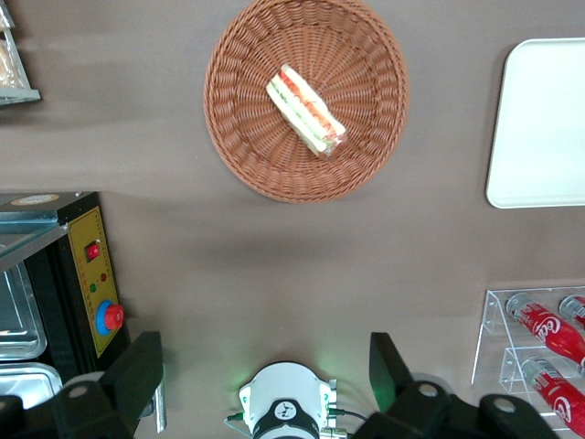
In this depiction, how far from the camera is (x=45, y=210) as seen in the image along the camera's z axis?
0.478 m

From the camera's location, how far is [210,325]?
0.681m

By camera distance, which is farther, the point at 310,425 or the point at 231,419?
the point at 231,419

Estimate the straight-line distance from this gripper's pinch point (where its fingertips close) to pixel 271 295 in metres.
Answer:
0.509

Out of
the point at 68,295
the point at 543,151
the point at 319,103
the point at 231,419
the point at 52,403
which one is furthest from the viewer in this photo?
the point at 231,419

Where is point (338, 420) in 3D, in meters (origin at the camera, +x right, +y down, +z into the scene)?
(0.095, 0.427, 0.769)

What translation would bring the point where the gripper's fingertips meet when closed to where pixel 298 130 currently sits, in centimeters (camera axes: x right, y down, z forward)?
(1.7, -18.0, 31.8)

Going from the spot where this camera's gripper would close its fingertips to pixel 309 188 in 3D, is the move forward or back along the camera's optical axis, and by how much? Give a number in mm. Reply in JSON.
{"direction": "forward", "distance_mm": 401}

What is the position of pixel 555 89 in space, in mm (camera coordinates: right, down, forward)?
(412, -214, 559)

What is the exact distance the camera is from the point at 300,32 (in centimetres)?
51.5

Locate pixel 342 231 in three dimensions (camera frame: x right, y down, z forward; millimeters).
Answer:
(83, 13, 628)

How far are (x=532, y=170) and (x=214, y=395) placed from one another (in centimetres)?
73.9

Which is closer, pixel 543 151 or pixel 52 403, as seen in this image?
pixel 52 403

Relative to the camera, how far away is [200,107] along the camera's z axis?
55.4 centimetres

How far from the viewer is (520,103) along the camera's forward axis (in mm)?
564

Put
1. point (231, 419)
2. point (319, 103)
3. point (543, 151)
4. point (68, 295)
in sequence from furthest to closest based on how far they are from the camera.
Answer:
point (231, 419), point (543, 151), point (68, 295), point (319, 103)

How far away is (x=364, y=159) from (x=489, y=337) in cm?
46.2

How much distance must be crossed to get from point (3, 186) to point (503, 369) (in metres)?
0.995

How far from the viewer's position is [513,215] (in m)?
0.628

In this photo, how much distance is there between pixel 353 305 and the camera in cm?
67.7

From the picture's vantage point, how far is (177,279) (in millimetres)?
647

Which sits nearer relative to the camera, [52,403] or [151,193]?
[52,403]

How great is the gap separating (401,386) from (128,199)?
585mm

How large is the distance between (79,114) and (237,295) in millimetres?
397

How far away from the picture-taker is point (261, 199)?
60.4cm

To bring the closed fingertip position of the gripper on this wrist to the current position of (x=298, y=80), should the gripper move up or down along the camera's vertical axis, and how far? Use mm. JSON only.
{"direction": "up", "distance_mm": 253}

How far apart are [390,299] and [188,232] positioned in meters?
0.394
